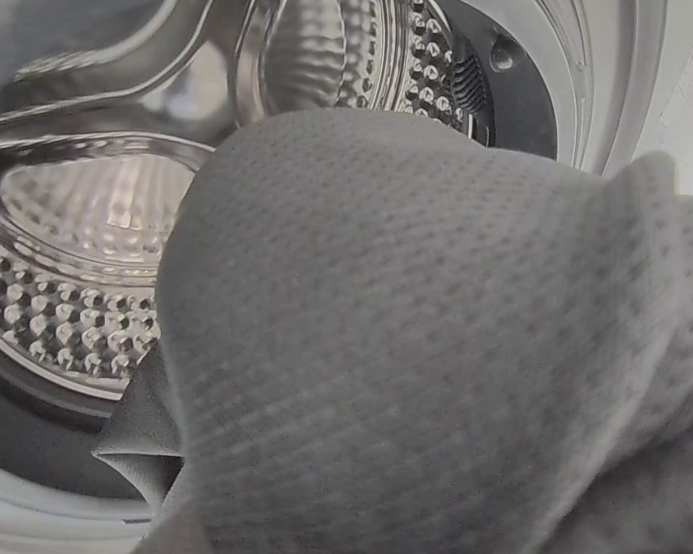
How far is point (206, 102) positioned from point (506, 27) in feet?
1.021

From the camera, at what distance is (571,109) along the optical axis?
0.141 metres

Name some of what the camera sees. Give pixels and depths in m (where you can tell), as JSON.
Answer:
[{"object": "steel drum", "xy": [113, 185], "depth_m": 0.362}, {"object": "cloth", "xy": [504, 392]}]

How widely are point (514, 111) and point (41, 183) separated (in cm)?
41.1

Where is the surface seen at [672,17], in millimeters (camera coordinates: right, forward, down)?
(178, 133, -127)

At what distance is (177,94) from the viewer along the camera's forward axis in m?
0.311

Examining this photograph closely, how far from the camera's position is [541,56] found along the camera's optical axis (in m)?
0.108

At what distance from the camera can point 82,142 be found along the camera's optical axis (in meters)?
0.313

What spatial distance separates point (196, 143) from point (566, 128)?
33.4 cm

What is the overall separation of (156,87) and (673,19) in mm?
389

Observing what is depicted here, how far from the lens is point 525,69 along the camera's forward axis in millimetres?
121

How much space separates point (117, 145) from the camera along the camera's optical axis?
330 millimetres

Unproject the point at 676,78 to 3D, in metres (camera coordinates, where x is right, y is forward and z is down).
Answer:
(0.230, 0.187, -0.121)

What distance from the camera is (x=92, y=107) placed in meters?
0.289

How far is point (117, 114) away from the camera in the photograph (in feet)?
0.998
